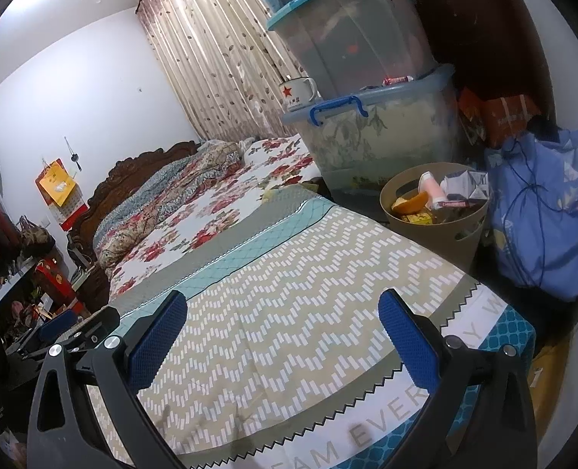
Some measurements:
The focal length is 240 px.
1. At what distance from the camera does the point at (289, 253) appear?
I'd say 38.2 cm.
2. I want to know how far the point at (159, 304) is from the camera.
Depth: 41.7 cm.
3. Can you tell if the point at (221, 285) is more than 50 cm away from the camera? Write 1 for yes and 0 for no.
0
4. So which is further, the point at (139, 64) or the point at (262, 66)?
The more distant is the point at (139, 64).
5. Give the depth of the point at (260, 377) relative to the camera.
Roughly 21.0 cm from the viewpoint.
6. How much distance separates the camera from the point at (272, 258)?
39.2 cm from the camera.
